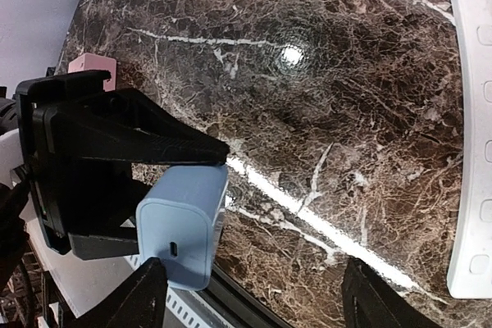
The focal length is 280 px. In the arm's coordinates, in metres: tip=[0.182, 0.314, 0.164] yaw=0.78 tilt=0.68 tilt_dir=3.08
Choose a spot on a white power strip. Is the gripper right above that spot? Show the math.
White power strip: pixel (478, 278)
Spot straight below the gripper: (342, 199)
Offset right in the picture ≈ 0.120 m
Offset up in the picture ≈ -0.055 m
Picture right, in the arm's axes = (cos(yaw), sin(yaw)) = (cos(0.78), sin(0.78)) = (0.711, 0.703)
Picture up, in the arm's axes = (-sin(yaw), cos(yaw)) = (-0.703, 0.711)
Move = offset right · picture right + offset up · picture up = 0.120 · (0.711, 0.703) + (-0.055) · (-0.703, 0.711) = (0.124, 0.045) m
Goal = tip + move = (0.182, 0.314) + (0.124, 0.045) = (0.306, 0.359) m
Length of the move = √(0.124² + 0.045²) = 0.132 m
Lined up (within 0.02 m)? 0.132 ≥ 0.02, so no
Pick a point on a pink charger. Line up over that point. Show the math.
Pink charger: pixel (90, 61)
Spot straight below the gripper: (342, 199)
Offset right in the picture ≈ -0.328 m
Offset up in the picture ≈ 0.167 m
Picture right, in the arm's axes = (cos(yaw), sin(yaw)) = (cos(0.78), sin(0.78)) = (0.711, 0.703)
Picture up, in the arm's axes = (-sin(yaw), cos(yaw)) = (-0.703, 0.711)
Move = offset right · picture right + offset up · picture up = -0.328 · (0.711, 0.703) + 0.167 · (-0.703, 0.711) = (-0.351, -0.112) m
Goal = tip + move = (0.182, 0.314) + (-0.351, -0.112) = (-0.169, 0.202) m
Length of the move = √((-0.351)² + (-0.112)²) = 0.368 m
Lined up already (within 0.02 m)? 0.368 ≥ 0.02, so no
